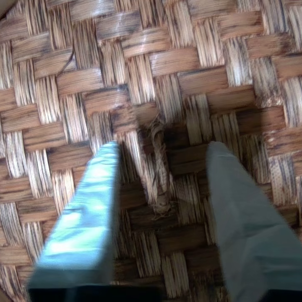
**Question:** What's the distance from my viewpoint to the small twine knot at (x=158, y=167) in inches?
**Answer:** 6.2 inches

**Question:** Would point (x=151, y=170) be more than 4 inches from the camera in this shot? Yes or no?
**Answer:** yes

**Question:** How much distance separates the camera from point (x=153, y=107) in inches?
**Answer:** 6.1 inches

